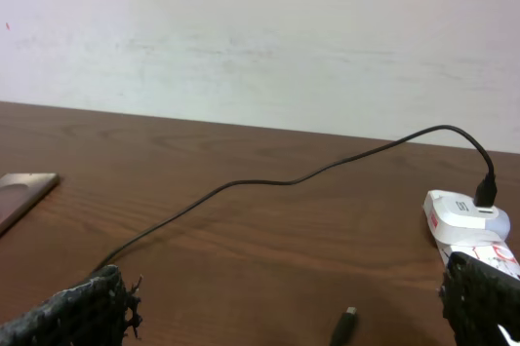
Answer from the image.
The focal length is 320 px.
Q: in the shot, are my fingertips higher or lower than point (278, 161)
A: The fingertips are lower in the shot.
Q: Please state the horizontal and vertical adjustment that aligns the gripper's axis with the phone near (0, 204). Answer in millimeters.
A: It's 338 millimeters left and 121 millimeters down.
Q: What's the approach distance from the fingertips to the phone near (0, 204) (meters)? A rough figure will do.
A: Close to 0.26 meters.
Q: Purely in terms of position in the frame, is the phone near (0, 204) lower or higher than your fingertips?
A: The phone near (0, 204) is higher in the frame.
